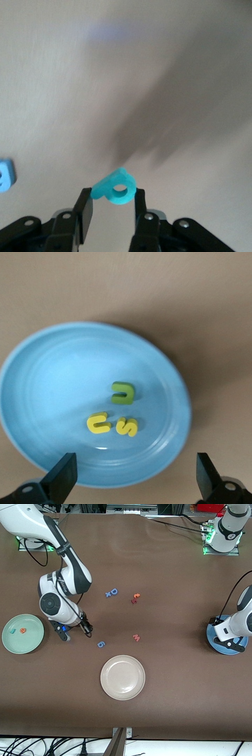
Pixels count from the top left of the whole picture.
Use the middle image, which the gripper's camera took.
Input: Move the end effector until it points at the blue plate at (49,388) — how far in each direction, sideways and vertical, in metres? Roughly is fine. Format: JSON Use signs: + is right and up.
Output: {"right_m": -0.10, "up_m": 0.05}
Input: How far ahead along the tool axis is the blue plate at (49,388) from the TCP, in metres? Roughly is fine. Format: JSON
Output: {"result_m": 0.06}
